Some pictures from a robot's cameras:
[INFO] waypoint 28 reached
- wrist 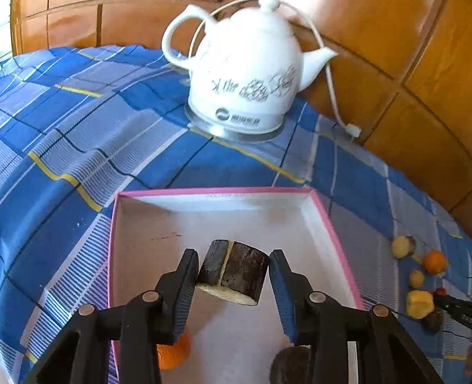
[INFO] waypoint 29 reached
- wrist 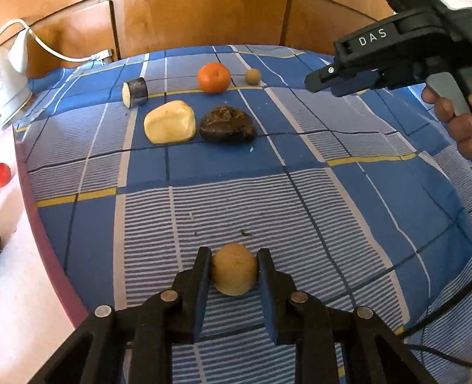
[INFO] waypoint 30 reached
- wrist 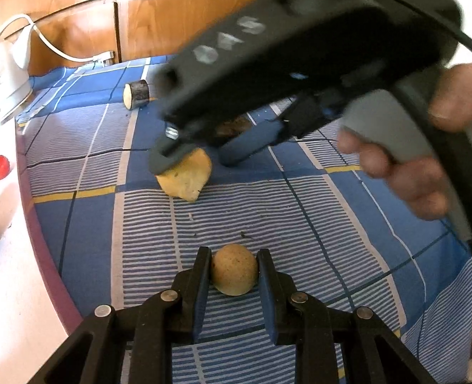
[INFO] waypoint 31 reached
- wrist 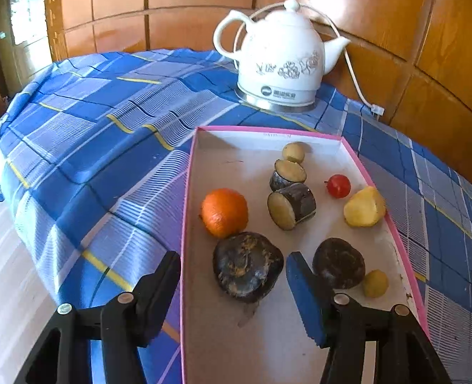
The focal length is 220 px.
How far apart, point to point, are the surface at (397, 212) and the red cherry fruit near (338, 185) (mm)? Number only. 108
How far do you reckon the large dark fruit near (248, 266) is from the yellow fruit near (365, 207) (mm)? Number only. 124
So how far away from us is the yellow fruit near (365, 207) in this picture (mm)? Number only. 177
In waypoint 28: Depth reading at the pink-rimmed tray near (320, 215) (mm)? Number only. 206
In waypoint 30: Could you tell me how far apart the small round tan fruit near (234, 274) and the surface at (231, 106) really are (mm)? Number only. 76
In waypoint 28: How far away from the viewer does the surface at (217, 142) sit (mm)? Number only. 274
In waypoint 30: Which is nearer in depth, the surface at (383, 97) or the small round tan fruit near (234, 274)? surface at (383, 97)
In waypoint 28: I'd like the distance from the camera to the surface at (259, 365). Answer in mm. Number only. 127
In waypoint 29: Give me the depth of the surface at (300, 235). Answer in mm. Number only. 140
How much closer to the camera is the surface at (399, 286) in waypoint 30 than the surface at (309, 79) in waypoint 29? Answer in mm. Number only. 59
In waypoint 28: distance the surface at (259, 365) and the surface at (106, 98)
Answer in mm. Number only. 360
